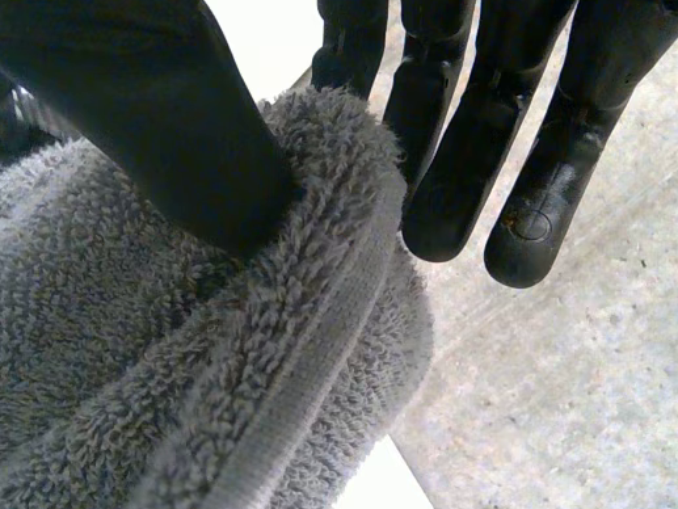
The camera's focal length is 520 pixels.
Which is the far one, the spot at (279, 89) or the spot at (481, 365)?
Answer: the spot at (279, 89)
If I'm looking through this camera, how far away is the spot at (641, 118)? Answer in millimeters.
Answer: about 675mm
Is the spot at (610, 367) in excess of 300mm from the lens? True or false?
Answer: true
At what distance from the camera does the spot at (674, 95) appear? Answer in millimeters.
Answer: about 660mm
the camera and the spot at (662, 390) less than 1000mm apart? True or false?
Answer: true
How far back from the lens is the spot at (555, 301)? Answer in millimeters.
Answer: about 684mm
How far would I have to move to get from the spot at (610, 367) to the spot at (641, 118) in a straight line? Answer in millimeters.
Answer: about 333mm
